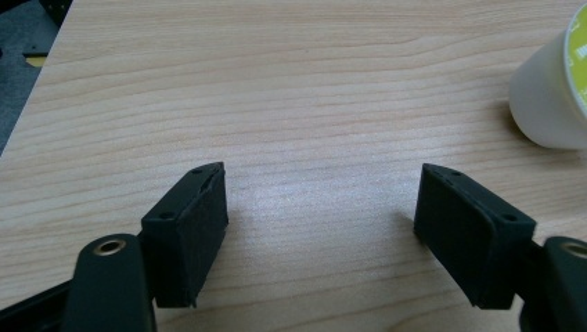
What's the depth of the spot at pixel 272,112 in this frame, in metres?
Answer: ~0.132 m.
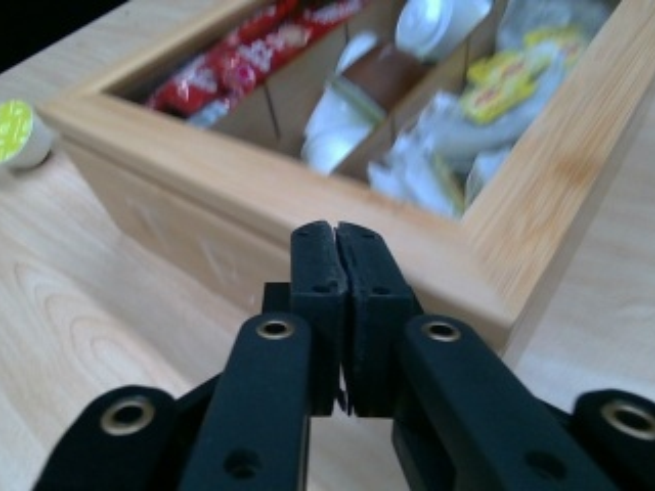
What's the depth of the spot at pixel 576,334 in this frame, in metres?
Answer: ~0.193 m.
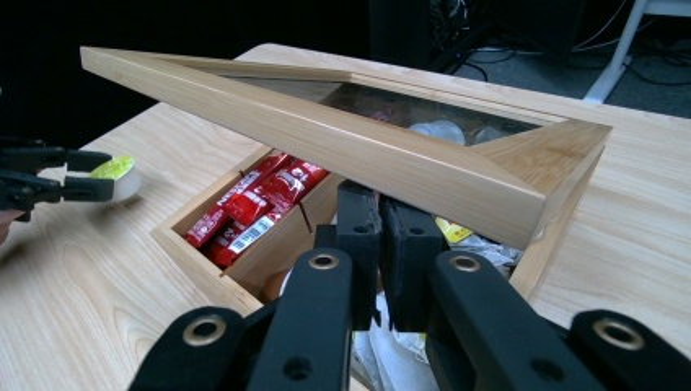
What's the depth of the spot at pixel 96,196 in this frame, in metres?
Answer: ~0.340 m.
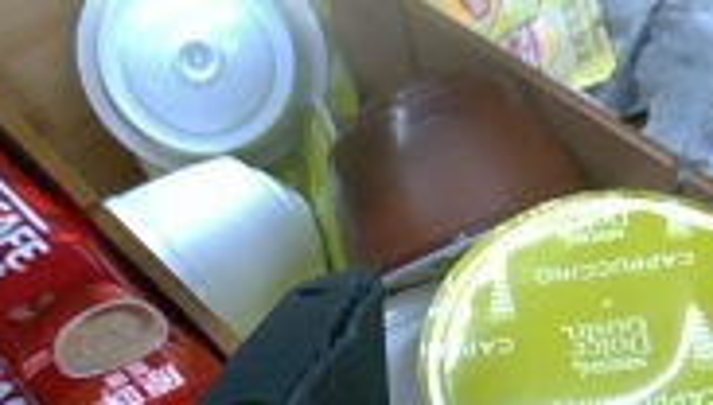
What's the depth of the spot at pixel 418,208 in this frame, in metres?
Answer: ~0.139 m.
